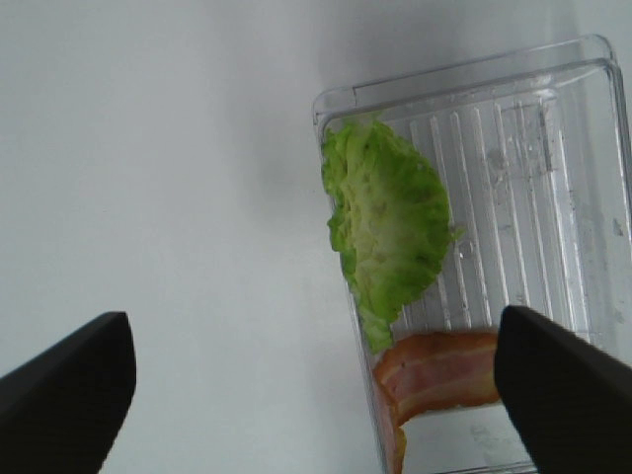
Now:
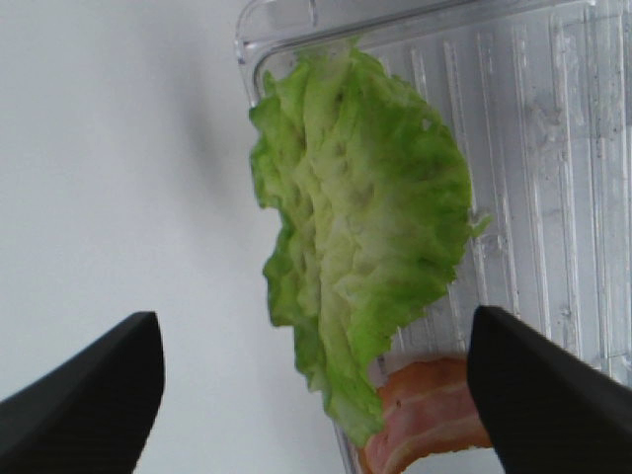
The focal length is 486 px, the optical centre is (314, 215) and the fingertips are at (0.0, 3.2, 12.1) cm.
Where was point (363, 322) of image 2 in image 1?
[379, 296]
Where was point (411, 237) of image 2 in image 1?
[411, 240]
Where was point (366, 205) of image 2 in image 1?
[382, 216]
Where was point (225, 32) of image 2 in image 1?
[307, 107]
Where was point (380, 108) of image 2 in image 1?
[391, 155]
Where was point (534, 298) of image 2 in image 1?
[497, 288]
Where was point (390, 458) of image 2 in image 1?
[399, 405]
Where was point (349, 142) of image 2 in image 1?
[371, 174]
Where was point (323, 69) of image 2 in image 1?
[357, 130]
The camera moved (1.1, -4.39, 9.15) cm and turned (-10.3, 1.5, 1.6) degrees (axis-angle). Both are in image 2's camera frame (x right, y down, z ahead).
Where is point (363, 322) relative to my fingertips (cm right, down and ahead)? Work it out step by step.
Same point in image 1: (379, 296)
Lens distortion: small
Without the rotation = (379, 296) rotated by (10.3, -1.5, -1.6) degrees = (366, 206)
Parallax in y = 206 - 322 = -116 px
Pixels from centre = 206 - 215 = -9 px
Depth = (focal length * move down - pixels from centre * move ahead) / parallax = (486 * (-4.39) - (-9) * 9.15) / (-116) = (-2133.54 - (-82.35)) / (-116) = -2051.19 / (-116) = 17.7 cm
Right of the camera = (x - centre x) * depth / focal length = (363 - 314) * 17.7 / 486 = 1.8 cm
Down from the camera = (y - centre y) * depth / focal length = (322 - 215) * 17.7 / 486 = 3.9 cm
Offset = (right, down, depth) - fingertips = (1.8, 3.9, 17.7) - (0.0, 3.2, 12.1) = (1.8, 0.7, 5.6) cm
Between the fingers? no
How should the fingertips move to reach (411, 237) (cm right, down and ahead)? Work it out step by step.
Same point in image 1: (411, 240)
Lens distortion: small
Without the rotation = (411, 240) rotated by (10.3, -1.5, -1.6) degrees = (398, 150)
Parallax in y = 150 - 237 = -87 px
Pixels from centre = 150 - 215 = -65 px
Depth = (focal length * move down - pixels from centre * move ahead) / parallax = (486 * (-4.39) - (-65) * 9.15) / (-87) = (-2133.54 - (-594.75)) / (-87) = -1538.79 / (-87) = 17.7 cm
Right of the camera = (x - centre x) * depth / focal length = (411 - 314) * 17.7 / 486 = 3.5 cm
Down from the camera = (y - centre y) * depth / focal length = (237 - 215) * 17.7 / 486 = 0.8 cm
Offset = (right, down, depth) - fingertips = (3.5, 0.8, 17.7) - (0.0, 3.2, 12.1) = (3.5, -2.4, 5.6) cm
Between the fingers? no
